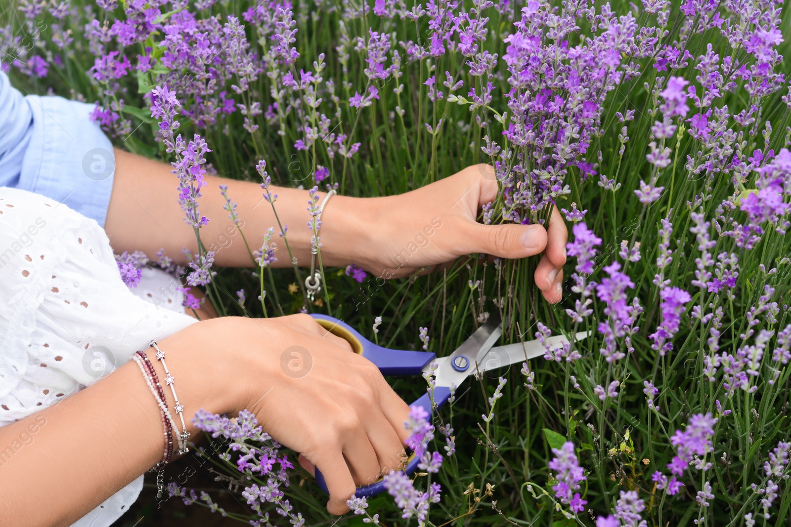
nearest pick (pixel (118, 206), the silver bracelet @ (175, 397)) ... The silver bracelet @ (175, 397)
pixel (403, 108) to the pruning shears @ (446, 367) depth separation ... 17 centimeters
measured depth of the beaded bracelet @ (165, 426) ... 51 centimeters
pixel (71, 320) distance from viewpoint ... 52 centimeters
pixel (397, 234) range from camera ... 61 centimeters
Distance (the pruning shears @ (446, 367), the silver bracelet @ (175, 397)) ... 18 centimeters
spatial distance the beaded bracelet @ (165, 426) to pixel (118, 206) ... 22 centimeters
